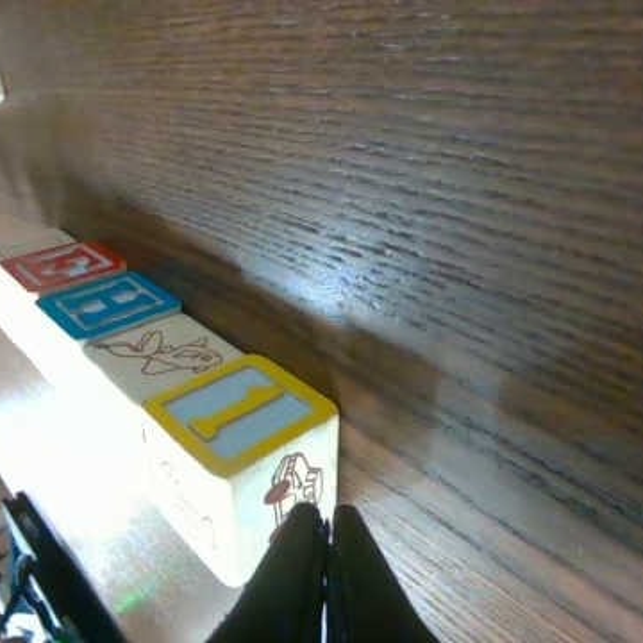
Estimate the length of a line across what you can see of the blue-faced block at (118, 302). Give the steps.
Actual size ~ 2.9 cm
Endpoints: (57, 321), (161, 289)
Apparent size = sqrt((161 - 57)**2 + (321 - 289)**2) = 109 px
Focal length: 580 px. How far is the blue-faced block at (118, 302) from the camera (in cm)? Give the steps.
Depth = focal length * actual size / apparent size = 580 * 2.9 / 109 = 15.4 cm
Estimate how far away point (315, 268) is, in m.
0.110
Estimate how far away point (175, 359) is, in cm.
13.2
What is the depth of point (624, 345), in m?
0.070
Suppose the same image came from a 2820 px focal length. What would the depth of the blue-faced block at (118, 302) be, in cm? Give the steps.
Depth = focal length * actual size / apparent size = 2820 * 2.9 / 109 = 75.0 cm
